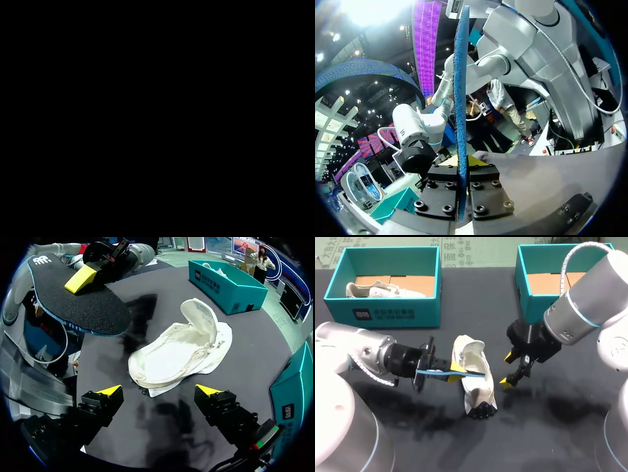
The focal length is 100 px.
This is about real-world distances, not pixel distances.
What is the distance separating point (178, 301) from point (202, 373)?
0.320 m

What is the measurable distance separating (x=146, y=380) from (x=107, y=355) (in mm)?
219

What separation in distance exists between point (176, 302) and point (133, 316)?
188 millimetres

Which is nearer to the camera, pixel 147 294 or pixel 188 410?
pixel 188 410

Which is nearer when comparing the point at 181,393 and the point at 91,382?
the point at 181,393

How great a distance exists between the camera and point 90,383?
0.276m

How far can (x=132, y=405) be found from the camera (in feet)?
0.749

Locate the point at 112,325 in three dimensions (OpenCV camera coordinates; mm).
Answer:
(-50, -25, 102)

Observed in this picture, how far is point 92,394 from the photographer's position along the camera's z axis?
0.068m

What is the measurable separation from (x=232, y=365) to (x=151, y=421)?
258mm

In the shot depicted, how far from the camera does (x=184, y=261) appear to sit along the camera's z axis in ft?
9.460

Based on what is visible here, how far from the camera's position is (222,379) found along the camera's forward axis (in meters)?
0.225

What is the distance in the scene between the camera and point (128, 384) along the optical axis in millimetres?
260

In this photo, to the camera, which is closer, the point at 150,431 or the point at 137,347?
the point at 150,431

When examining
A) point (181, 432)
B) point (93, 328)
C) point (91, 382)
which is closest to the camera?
point (93, 328)

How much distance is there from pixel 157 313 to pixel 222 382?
326mm

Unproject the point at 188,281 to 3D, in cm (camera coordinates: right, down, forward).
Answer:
(18.2, -41.5, 51.5)

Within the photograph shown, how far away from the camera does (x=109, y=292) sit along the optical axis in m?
0.111

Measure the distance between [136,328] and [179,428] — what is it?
1.099ft

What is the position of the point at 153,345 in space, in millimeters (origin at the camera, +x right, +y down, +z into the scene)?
(-11, -7, 212)

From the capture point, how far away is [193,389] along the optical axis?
0.229m

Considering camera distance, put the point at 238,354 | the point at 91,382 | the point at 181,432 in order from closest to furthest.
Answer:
the point at 181,432 < the point at 238,354 < the point at 91,382

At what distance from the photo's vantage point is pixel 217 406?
0.062 meters
